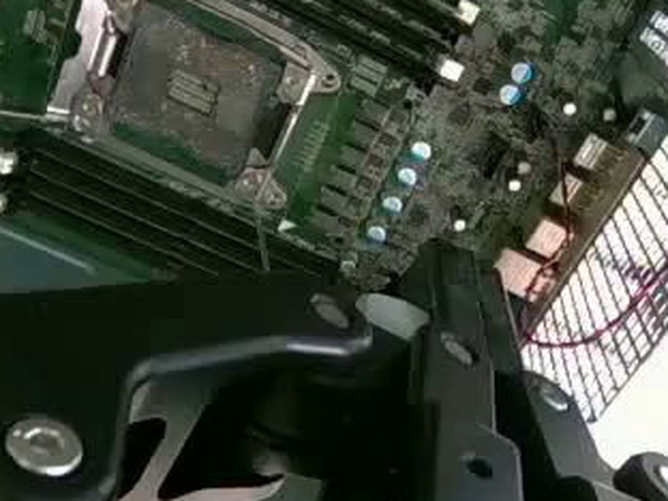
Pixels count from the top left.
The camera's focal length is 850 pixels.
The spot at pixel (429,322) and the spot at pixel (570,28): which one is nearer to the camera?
The spot at pixel (429,322)

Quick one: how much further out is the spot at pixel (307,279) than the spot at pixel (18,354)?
About 3.7 cm

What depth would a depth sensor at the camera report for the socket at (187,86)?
About 35.0 cm

